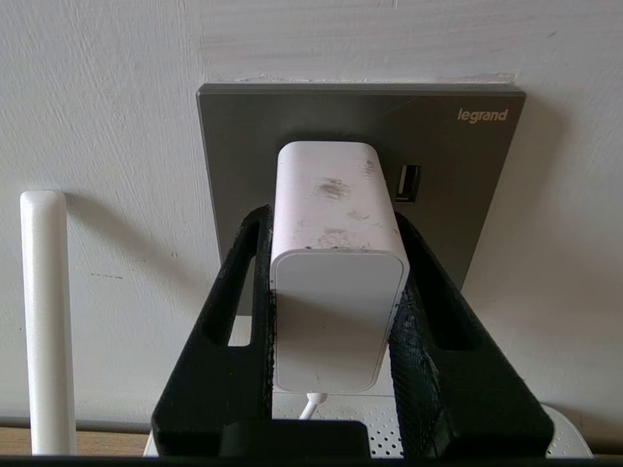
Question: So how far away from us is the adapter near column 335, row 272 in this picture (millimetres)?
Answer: In this image, the depth of the adapter near column 335, row 272 is roughly 92 mm.

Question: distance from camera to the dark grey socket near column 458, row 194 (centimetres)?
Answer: From where the picture was taken, the dark grey socket near column 458, row 194 is about 13.3 cm away.

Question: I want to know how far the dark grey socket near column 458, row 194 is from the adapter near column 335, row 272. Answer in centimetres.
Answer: Going straight from the dark grey socket near column 458, row 194 to the adapter near column 335, row 272 covers 6.0 cm.

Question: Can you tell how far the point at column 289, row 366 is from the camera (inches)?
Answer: The distance between the lens and the point at column 289, row 366 is 4.4 in.

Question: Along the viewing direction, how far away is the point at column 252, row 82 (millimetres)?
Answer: The point at column 252, row 82 appears at a camera distance of 119 mm.

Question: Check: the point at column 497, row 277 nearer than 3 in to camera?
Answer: no

